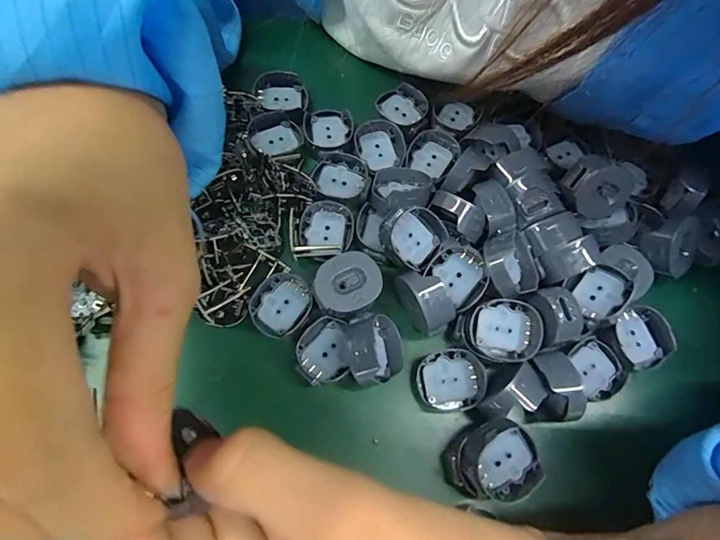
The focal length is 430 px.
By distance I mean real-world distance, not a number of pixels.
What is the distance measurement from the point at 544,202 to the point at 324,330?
0.11 m

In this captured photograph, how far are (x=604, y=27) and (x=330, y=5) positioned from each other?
148 mm

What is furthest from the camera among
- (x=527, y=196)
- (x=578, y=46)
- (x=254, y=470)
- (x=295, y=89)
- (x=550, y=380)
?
(x=295, y=89)

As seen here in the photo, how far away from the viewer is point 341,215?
7.99 inches

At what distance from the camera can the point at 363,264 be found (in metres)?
0.18

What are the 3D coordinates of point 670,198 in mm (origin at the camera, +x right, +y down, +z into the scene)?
(150, -35, 211)

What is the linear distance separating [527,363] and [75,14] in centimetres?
18.0

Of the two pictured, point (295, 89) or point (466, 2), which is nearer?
point (466, 2)

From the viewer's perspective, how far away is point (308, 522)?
0.276ft

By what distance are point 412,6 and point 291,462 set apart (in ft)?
0.63

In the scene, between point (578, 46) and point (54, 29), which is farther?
point (578, 46)

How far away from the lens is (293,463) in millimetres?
91

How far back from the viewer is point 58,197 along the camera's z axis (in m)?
0.08

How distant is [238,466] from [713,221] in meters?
0.23

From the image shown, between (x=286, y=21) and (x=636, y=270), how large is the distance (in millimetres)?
226

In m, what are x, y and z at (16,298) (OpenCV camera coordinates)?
(-0.055, 0.005, 0.068)

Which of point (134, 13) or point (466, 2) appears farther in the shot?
point (466, 2)

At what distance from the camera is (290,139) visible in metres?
0.22

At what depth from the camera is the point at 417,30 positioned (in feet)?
0.66

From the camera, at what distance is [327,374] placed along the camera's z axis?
0.593 feet

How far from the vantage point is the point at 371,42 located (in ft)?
0.71

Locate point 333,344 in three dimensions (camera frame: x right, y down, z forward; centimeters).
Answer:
(-1.2, 3.2, 18.5)

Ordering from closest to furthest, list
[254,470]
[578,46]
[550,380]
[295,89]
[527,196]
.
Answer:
[254,470], [578,46], [550,380], [527,196], [295,89]
